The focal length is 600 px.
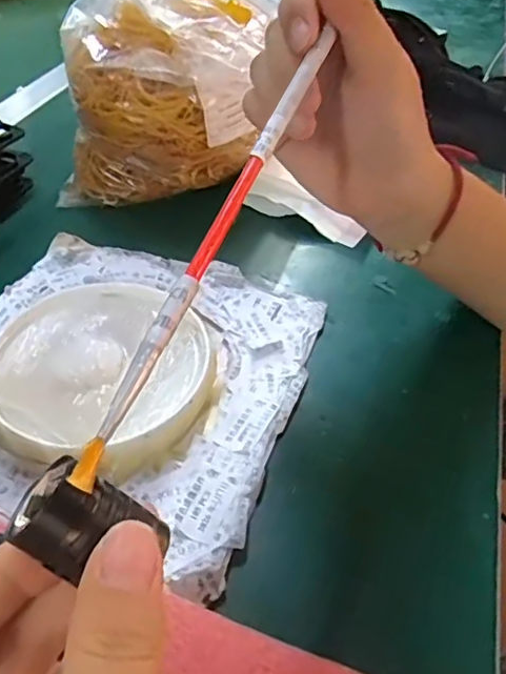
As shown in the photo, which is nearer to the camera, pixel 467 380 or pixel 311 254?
pixel 467 380

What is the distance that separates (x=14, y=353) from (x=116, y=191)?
0.174 meters

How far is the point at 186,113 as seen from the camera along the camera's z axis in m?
0.416

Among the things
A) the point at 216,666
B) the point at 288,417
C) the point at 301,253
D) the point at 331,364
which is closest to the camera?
the point at 216,666

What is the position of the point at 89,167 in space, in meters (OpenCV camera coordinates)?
(-0.127, -0.132, 0.455)

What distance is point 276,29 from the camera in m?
0.241

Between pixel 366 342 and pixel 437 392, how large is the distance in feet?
0.169

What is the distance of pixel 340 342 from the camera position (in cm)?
36.6

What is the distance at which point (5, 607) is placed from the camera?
0.147 metres

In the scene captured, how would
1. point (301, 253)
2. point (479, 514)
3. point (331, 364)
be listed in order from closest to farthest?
point (479, 514) → point (331, 364) → point (301, 253)

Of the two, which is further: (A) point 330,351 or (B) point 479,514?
(A) point 330,351

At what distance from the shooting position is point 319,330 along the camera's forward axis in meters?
0.368

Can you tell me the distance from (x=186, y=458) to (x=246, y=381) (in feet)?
0.195

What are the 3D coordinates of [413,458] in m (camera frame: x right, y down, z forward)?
(0.082, 0.062, 0.312)

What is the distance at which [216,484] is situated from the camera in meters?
0.291

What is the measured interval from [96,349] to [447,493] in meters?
0.194

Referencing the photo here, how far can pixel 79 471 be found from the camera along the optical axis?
140 millimetres

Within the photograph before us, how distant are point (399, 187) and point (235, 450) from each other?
0.497ft

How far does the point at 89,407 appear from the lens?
0.310 metres

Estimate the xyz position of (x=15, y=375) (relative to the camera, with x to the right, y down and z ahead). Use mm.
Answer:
(-128, 21, 321)

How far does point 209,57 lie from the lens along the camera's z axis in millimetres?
386

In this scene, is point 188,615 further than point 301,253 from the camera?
No

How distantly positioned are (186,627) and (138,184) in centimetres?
32.0
